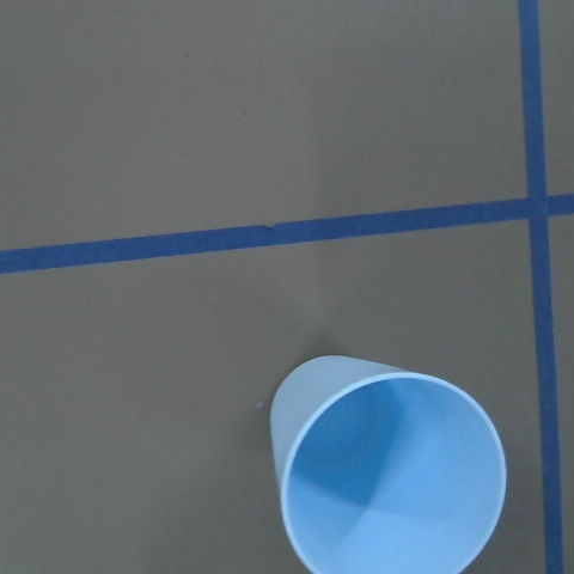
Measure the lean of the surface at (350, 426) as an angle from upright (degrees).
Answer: 76 deg
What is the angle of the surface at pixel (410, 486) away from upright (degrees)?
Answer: 12 deg
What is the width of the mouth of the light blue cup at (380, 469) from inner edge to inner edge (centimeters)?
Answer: 7.3 cm
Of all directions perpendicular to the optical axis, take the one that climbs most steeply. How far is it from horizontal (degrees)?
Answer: 12 deg
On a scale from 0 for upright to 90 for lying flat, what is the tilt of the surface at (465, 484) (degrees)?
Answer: 13 deg
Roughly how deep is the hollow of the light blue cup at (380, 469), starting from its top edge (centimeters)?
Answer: 7.7 cm
